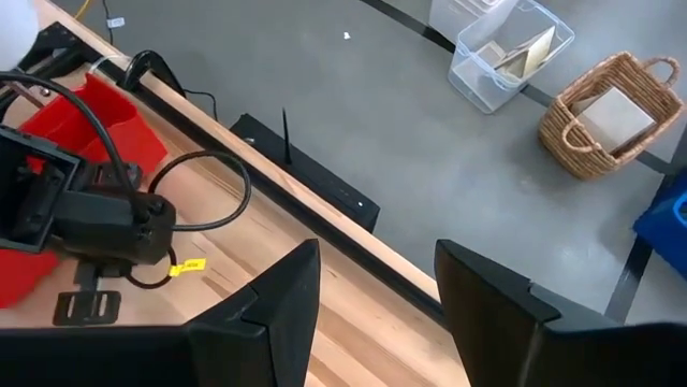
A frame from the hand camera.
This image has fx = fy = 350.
How far is the point at [227, 167] from me, looking through this camera, in cm? Return JSON.
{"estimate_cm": 51.5}

From this vantage point, how far off is the point at [267, 105], in cm? Return JSON.
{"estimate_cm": 159.2}

Tell me the distance from the viewpoint to the point at [83, 131]. [cm] Return JSON.
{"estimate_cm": 43.5}

camera to the point at [287, 245] distance pls
[cm] Return JSON.
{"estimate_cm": 47.5}

How much distance separates the camera from the point at [143, 288], in cm? Return JSON.
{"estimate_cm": 44.6}

Give me the range from the camera to the point at [297, 22]. [cm] Return JSON.
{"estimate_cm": 180.4}

Can you tell how far the point at [27, 109] is from the camera, in cm? Return JSON.
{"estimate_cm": 51.2}

